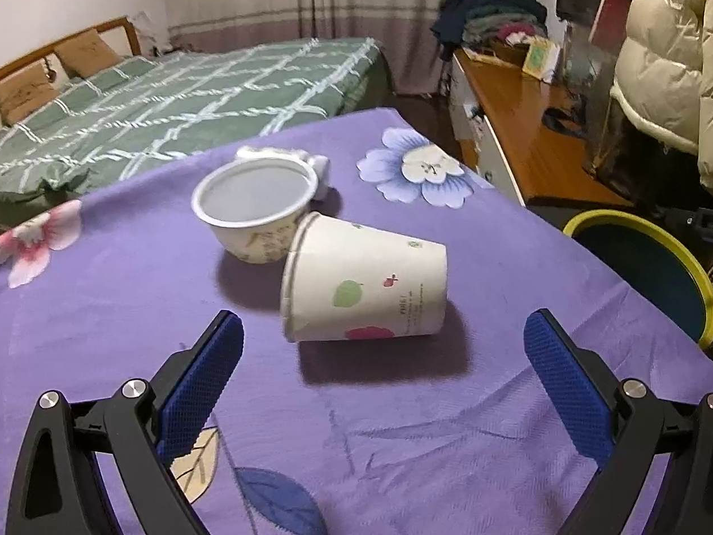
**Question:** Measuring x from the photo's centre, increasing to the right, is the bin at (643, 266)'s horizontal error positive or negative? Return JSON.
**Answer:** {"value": "positive"}

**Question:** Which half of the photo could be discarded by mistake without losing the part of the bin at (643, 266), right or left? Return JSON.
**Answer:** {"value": "left"}

